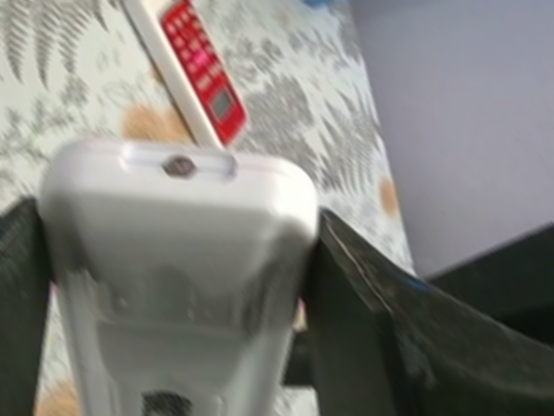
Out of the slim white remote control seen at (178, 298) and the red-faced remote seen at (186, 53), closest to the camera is the slim white remote control.
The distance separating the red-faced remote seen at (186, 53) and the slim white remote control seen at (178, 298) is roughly 0.352 m.
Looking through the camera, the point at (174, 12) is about 0.460 m away.
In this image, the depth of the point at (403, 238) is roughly 0.780 m.
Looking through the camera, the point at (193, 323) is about 0.140 m away.
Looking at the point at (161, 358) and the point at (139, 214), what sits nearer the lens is the point at (139, 214).
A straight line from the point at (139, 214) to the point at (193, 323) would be 0.030 m long.
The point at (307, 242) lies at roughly 0.129 m from the camera.
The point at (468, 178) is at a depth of 0.790 m.
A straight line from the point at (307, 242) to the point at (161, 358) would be 0.043 m long.
